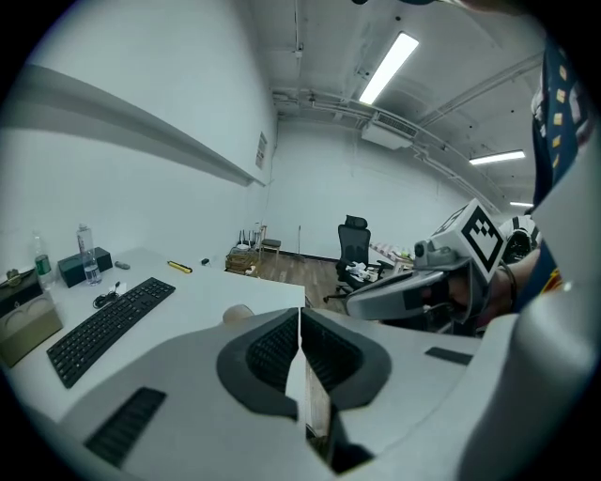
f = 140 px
<question>If I'm looking through this camera, how far away is point 349,224? (Unit: metres) Number only.</question>
<answer>1.81</answer>
<question>Please tell me whether point 412,323 or point 408,224 is farther from the camera.</question>
<answer>point 408,224</answer>
<question>How far is point 250,172 to point 315,237? (Unit: metres) Number only.</question>
<answer>1.83</answer>
<question>Checking: how far is point 315,290 from my camera right now? (Unit: metres) Number only.</question>
<answer>1.91</answer>
<question>How far back from point 250,172 is point 346,149 along the optical axis? (Unit: metres) Number only.</question>
<answer>0.82</answer>
<question>camera to point 315,237 distance pls
(Unit: metres) Number only.</question>
<answer>3.03</answer>
<question>What's the straight distance from point 408,224 over to point 412,323? (Unit: metres) Number only.</question>
<answer>3.79</answer>
